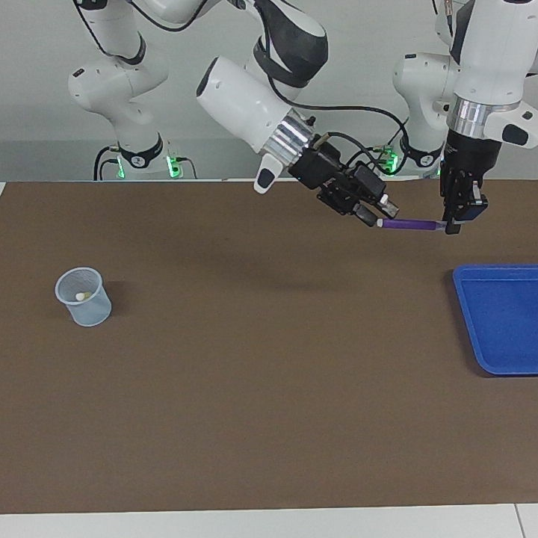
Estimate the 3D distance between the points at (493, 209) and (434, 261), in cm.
25.1
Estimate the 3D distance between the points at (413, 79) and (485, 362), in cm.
69.5
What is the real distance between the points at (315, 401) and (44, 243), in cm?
74.5
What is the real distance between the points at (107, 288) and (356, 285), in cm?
56.5
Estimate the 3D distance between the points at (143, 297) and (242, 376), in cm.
29.4
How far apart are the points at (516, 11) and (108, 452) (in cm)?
90.9
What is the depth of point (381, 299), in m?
1.034
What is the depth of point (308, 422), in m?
0.873
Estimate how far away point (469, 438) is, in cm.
85.8
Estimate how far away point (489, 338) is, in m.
0.971
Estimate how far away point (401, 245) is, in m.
1.124
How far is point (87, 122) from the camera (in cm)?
180.5
